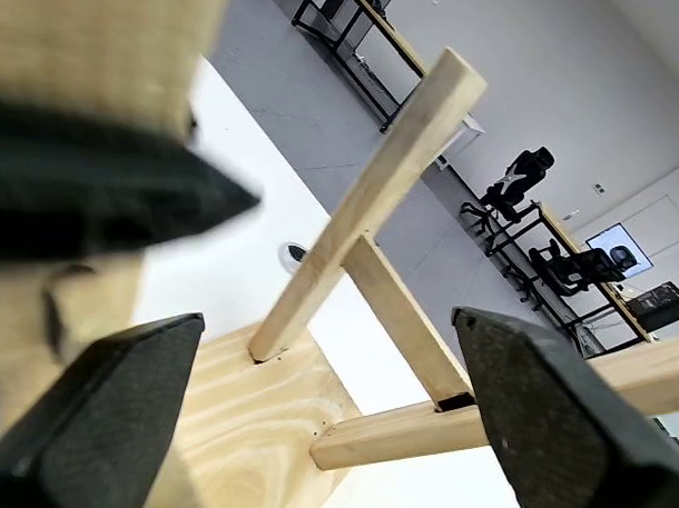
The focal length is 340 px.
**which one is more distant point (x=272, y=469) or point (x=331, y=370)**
Point (x=331, y=370).

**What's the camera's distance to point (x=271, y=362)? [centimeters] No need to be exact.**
28 centimetres.

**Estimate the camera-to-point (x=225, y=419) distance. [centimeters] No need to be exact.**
23 centimetres.

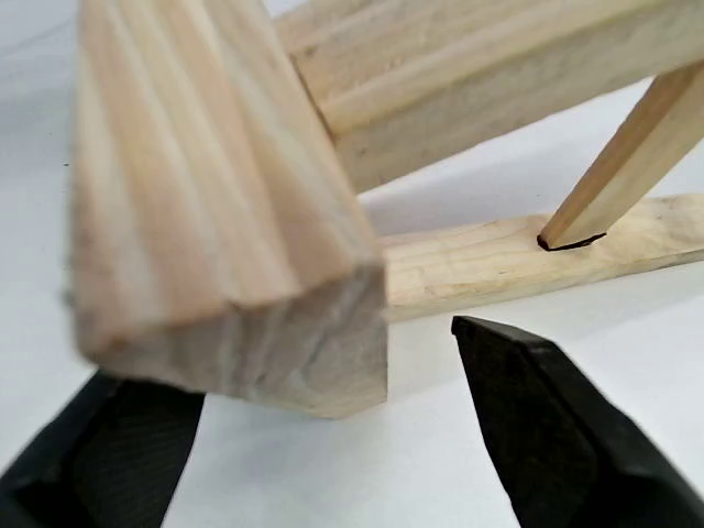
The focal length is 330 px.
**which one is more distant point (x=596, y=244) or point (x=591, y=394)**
Point (x=596, y=244).

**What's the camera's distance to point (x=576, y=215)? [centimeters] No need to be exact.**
14 centimetres.

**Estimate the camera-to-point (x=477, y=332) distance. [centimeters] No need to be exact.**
9 centimetres.

